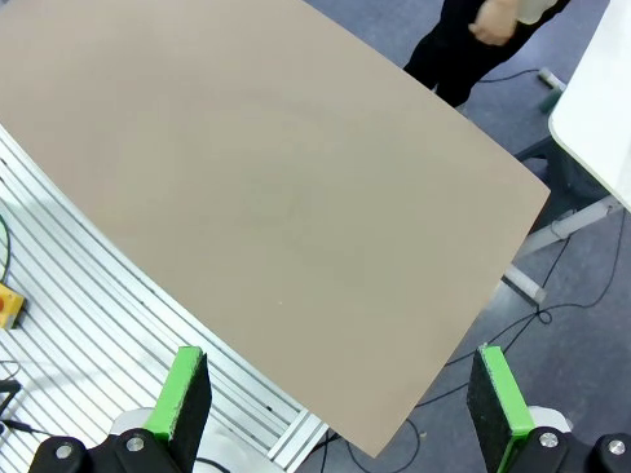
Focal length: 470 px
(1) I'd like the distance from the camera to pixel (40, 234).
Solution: I'd estimate 84.8 cm.
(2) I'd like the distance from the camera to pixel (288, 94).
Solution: I'd estimate 82.6 cm.
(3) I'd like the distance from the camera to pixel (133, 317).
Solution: I'd estimate 83.0 cm.
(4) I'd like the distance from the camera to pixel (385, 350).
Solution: I'd estimate 72.8 cm.
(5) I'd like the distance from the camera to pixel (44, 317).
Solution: I'd estimate 80.9 cm.
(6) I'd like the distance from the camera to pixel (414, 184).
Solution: I'd estimate 80.8 cm.
